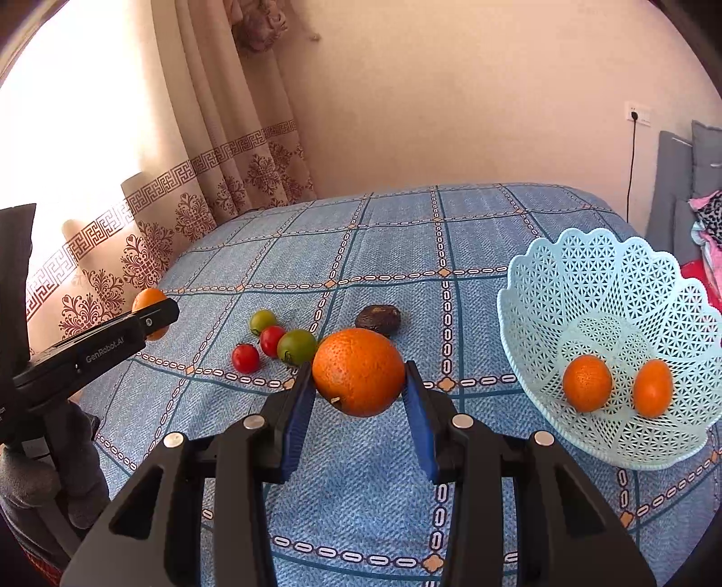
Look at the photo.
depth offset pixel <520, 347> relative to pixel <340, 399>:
63 mm
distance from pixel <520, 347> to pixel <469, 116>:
1039 mm
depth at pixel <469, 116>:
835 mm
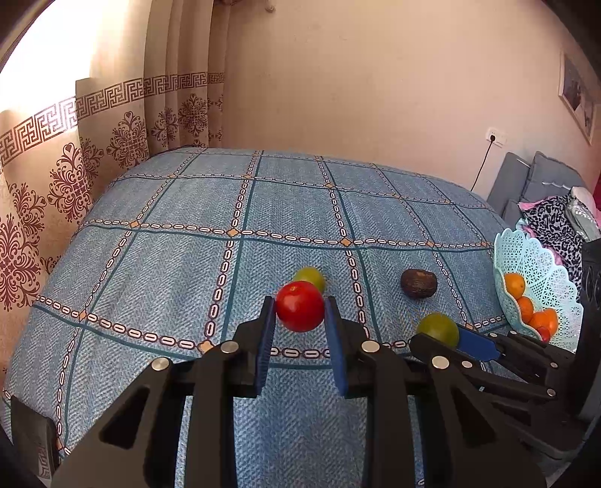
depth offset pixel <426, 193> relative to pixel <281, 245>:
169 mm
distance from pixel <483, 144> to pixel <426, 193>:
1138 mm
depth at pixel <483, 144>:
960 mm
